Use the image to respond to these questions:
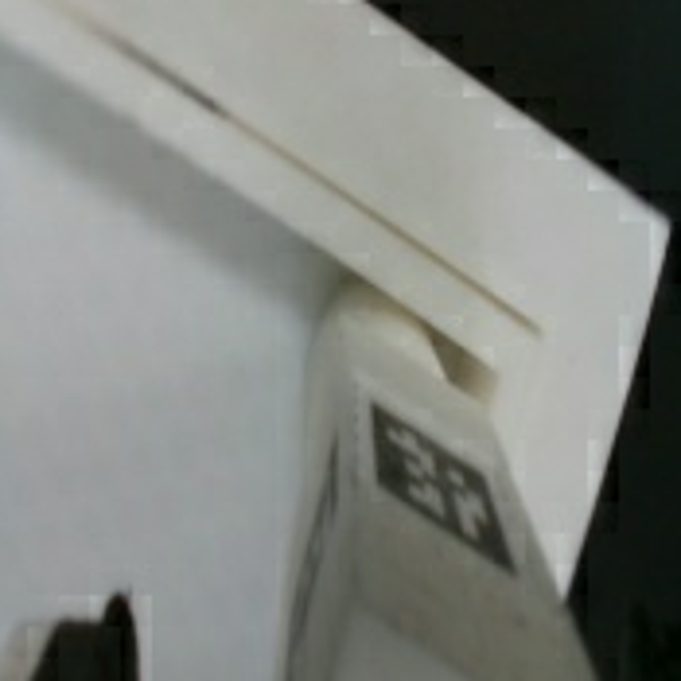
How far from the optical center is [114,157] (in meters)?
0.144

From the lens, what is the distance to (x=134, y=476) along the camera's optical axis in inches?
6.11

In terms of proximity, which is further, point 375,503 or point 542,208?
point 542,208

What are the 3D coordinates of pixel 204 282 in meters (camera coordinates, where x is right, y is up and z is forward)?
(-0.033, 0.008, 0.149)

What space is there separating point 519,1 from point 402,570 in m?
0.103

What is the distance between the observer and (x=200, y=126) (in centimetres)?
11.8

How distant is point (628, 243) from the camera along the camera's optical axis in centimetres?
12.7

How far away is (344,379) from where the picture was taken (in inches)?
4.18

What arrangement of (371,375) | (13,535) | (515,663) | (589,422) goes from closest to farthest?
(515,663) < (371,375) < (589,422) < (13,535)

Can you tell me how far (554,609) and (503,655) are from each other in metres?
0.014

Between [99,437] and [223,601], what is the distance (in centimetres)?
3.9

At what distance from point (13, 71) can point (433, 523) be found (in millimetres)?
115

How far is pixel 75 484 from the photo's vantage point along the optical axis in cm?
15.5

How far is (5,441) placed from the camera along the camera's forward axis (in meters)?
0.152

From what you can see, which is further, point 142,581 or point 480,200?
point 142,581

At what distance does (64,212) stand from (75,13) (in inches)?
1.51

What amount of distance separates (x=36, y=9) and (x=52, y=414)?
6.0 cm

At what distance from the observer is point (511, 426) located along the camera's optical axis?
13.1 cm

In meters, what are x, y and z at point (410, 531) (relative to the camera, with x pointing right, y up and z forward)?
(0.009, -0.013, 0.077)

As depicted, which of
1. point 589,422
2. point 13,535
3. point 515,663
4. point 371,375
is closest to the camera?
point 515,663

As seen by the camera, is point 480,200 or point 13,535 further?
point 13,535

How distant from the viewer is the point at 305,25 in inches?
4.58

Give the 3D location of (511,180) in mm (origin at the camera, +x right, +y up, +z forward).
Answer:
(34, 18, 123)
